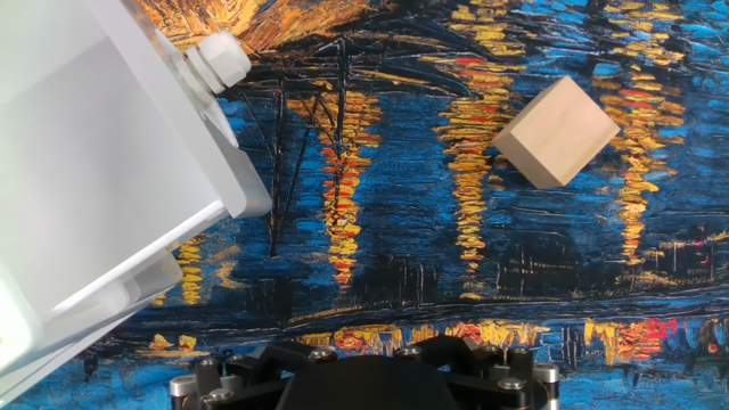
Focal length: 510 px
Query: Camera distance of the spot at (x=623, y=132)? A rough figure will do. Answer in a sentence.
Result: The spot at (x=623, y=132) appears at a camera distance of 0.46 m.
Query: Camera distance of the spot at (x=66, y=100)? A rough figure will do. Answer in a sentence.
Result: The spot at (x=66, y=100) appears at a camera distance of 0.34 m.
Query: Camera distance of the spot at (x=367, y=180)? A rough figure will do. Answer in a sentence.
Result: The spot at (x=367, y=180) appears at a camera distance of 0.45 m.
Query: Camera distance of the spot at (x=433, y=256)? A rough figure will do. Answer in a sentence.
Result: The spot at (x=433, y=256) appears at a camera distance of 0.46 m.
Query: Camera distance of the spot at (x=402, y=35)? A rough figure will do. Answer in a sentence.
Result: The spot at (x=402, y=35) appears at a camera distance of 0.45 m.
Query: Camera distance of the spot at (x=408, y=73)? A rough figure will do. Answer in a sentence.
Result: The spot at (x=408, y=73) appears at a camera distance of 0.45 m.
